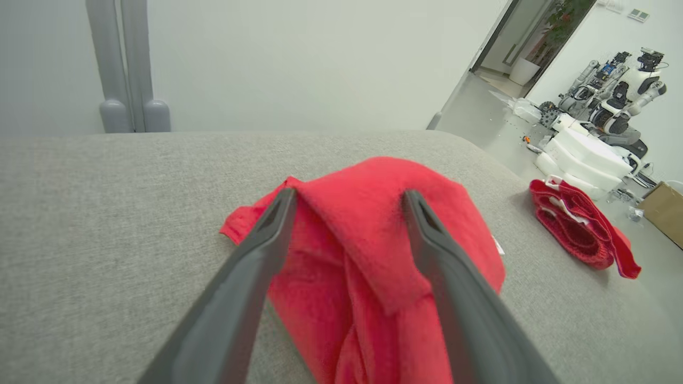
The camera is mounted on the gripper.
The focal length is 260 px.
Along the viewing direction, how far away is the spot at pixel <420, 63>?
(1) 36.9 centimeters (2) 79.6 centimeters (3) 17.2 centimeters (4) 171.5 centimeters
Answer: 2
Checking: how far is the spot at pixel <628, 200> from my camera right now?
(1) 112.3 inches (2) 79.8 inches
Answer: 2
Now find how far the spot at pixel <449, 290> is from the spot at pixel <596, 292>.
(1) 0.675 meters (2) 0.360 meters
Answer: 2
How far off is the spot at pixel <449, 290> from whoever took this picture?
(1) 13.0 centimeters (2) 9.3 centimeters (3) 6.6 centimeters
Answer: 3
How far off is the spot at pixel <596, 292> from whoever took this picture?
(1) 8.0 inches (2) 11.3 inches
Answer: 2
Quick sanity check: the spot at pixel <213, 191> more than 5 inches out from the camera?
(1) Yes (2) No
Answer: 1
